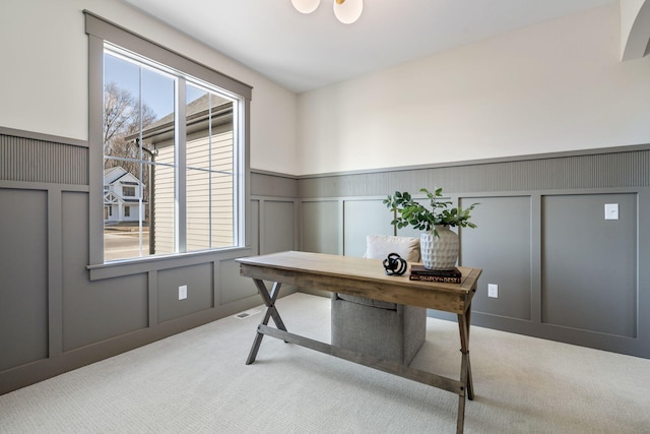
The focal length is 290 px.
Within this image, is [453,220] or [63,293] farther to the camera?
[63,293]

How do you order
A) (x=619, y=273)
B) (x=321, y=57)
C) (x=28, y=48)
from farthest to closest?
(x=321, y=57)
(x=619, y=273)
(x=28, y=48)

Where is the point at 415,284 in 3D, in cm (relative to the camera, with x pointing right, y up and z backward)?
(45, -33, -142)

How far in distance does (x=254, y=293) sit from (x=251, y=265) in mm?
1475

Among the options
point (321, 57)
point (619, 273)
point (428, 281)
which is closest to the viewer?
point (428, 281)

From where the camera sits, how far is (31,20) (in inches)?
74.4

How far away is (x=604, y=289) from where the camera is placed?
2.35 m

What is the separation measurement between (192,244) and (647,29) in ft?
13.0

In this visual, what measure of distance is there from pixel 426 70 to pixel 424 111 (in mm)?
434

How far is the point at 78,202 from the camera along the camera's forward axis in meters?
2.11

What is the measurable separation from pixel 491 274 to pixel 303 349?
1.91m

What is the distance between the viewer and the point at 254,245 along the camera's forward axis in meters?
3.48

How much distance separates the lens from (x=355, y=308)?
219cm

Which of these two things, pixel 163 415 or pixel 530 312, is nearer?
pixel 163 415

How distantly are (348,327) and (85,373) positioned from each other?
1.89 m

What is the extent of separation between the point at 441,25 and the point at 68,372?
159 inches

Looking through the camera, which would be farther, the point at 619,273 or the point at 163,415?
the point at 619,273

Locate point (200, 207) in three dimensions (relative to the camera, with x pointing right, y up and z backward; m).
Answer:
(-1.30, 0.10, -3.02)

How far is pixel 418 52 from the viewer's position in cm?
304

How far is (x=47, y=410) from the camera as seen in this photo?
5.40 ft

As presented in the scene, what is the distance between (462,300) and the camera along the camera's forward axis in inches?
51.6

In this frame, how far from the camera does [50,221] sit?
1.97 meters

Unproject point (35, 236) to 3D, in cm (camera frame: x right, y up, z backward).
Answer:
(-194, -13, -192)
